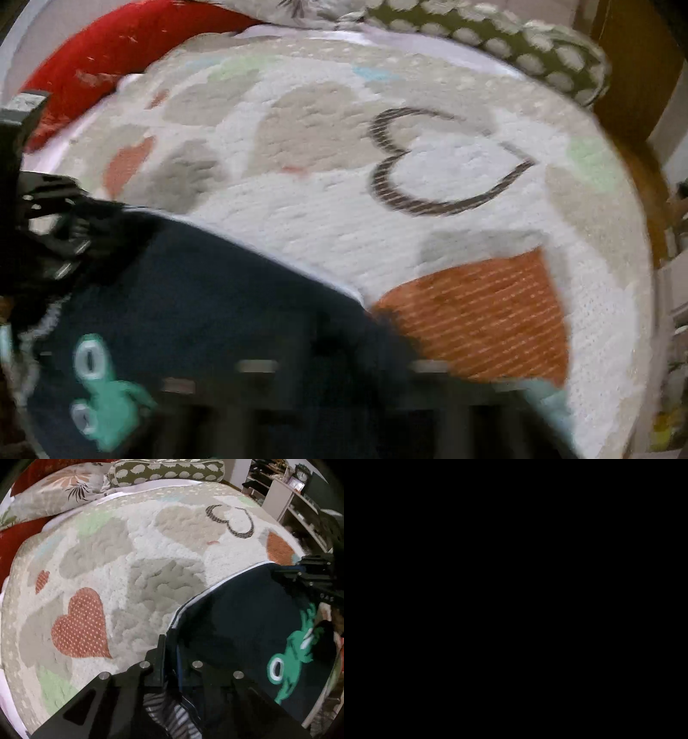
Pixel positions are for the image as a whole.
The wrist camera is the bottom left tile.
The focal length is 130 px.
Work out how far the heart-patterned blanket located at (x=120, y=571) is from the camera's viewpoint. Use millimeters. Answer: 151 mm or so.
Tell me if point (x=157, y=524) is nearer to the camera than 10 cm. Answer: No.
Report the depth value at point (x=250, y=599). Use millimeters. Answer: It's roughly 138 mm from the lens.
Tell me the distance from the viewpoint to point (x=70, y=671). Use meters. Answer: Approximately 0.105 m.
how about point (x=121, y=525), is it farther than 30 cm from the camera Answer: No.
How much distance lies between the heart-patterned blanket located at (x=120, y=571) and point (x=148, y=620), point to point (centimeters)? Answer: About 7.1 cm, straight-line.
